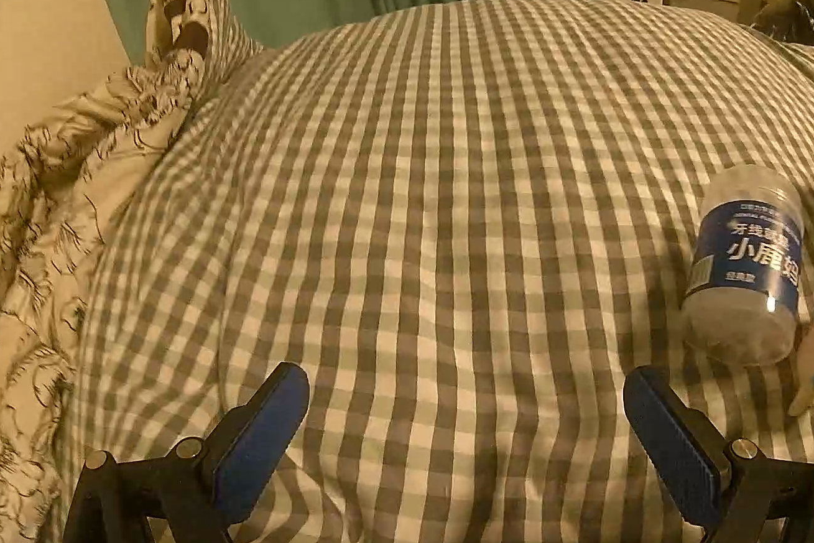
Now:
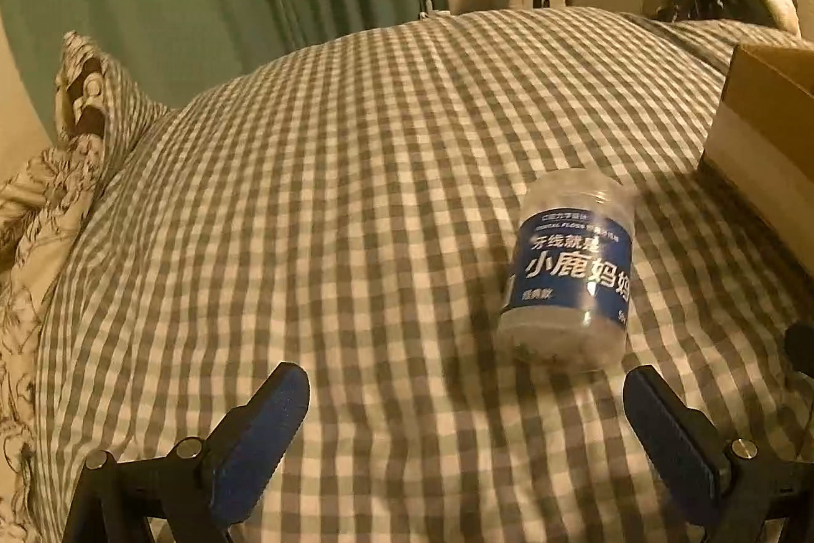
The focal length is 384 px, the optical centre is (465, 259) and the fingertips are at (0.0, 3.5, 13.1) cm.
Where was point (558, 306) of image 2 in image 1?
[759, 292]
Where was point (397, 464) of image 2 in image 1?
[565, 443]
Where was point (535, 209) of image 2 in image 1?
[729, 196]
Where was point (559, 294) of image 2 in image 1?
[760, 281]
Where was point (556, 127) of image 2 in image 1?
[707, 123]
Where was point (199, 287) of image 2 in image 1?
[327, 222]
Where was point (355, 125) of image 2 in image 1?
[507, 83]
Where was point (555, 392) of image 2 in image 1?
[716, 379]
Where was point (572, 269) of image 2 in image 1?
[770, 259]
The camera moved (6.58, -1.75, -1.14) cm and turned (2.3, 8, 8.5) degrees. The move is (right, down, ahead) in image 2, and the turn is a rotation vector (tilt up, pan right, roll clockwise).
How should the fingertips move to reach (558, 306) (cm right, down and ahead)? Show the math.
Match in image 1: (759, 292)
Lens distortion: too large to triangulate
Depth ~ 15.1 cm
Right of the camera ~ 3.8 cm
Down from the camera ~ 1.9 cm
Offset = (right, down, depth) - fingertips = (3.8, 1.9, 15.1) - (0.0, 3.5, 13.1) = (3.8, -1.6, 2.0) cm
Is that point where the fingertips would close? no
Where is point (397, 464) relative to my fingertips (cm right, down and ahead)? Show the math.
Match in image 1: (565, 443)
Lens distortion: too large to triangulate
Depth ~ 16.1 cm
Right of the camera ~ -3.2 cm
Down from the camera ~ 9.7 cm
Offset = (right, down, depth) - fingertips = (-3.2, 9.7, 16.1) - (0.0, 3.5, 13.1) = (-3.2, 6.2, 3.0) cm
Is that point where the fingertips would close? no
